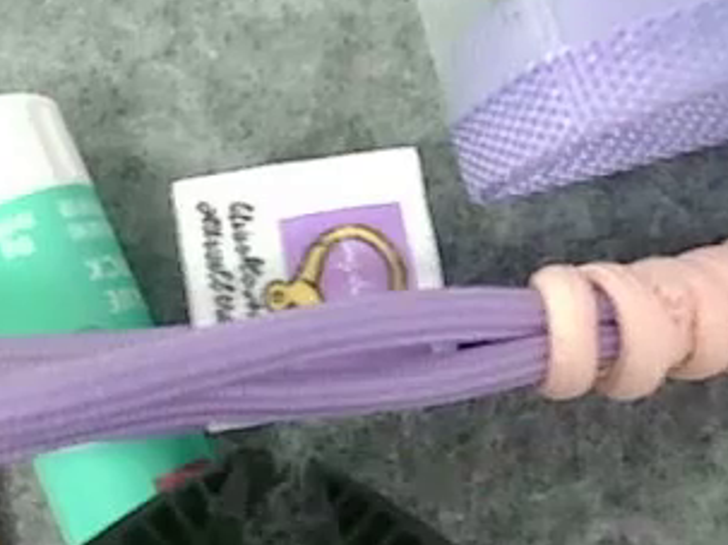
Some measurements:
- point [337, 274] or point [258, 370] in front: Point [258, 370].
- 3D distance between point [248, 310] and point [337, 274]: 12 mm.
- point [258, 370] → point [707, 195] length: 68 mm.
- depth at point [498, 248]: 141 mm.
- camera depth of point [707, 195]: 141 mm.
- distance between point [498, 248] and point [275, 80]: 37 mm.
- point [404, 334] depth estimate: 113 mm.
